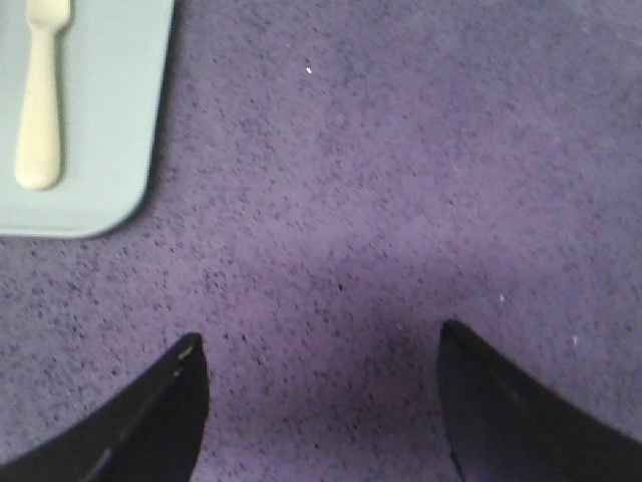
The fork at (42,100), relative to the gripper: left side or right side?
Left, that's it.
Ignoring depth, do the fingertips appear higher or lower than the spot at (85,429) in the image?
The fingertips are higher in the image.
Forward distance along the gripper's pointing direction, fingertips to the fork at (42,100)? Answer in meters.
Something like 0.198 meters.
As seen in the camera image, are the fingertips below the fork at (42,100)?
Yes.
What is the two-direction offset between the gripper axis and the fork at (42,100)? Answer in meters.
Go 0.164 meters to the left and 0.039 meters up.
